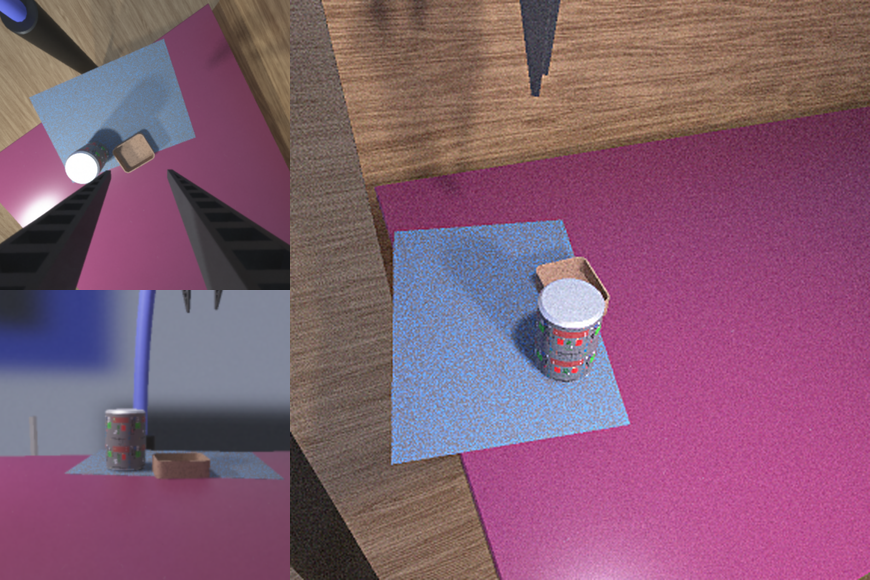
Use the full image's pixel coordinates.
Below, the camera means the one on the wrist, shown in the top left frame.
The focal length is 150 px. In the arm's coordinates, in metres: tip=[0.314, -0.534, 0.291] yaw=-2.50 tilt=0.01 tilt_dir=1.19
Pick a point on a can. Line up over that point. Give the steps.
Can: at (86, 162)
Going straight down, the gripper lands at: (139, 129)
Error right in the image ≈ -0.110 m
Error up in the image ≈ -0.052 m
Image right, in the arm's axes = (cos(yaw), sin(yaw)) = (cos(-2.50), sin(-2.50)) = (-0.801, -0.598)
Image up, in the arm's axes = (-sin(yaw), cos(yaw)) = (0.598, -0.801)
Move = error right · image right + error up · image up = -0.110 · (-0.801, -0.598) + (-0.052) · (0.598, -0.801) = (0.057, 0.107) m
Target = tip + move = (0.314, -0.534) + (0.057, 0.107) = (0.371, -0.427) m
Length of the move = √(0.057² + 0.107²) = 0.121 m
Lined up to begin with (within 0.02 m)? 0.121 ≥ 0.02, so no
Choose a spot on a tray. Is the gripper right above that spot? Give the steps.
Tray: at (133, 152)
Going straight down, the gripper lands at: (139, 129)
Error right in the image ≈ -0.017 m
Error up in the image ≈ -0.063 m
Image right, in the arm's axes = (cos(yaw), sin(yaw)) = (cos(-2.50), sin(-2.50)) = (-0.801, -0.598)
Image up, in the arm's axes = (-sin(yaw), cos(yaw)) = (0.598, -0.801)
Move = error right · image right + error up · image up = -0.017 · (-0.801, -0.598) + (-0.063) · (0.598, -0.801) = (-0.024, 0.061) m
Target = tip + move = (0.314, -0.534) + (-0.024, 0.061) = (0.290, -0.473) m
Length of the move = √((-0.024)² + 0.061²) = 0.066 m
Lined up (within 0.02 m)? 0.066 ≥ 0.02, so no
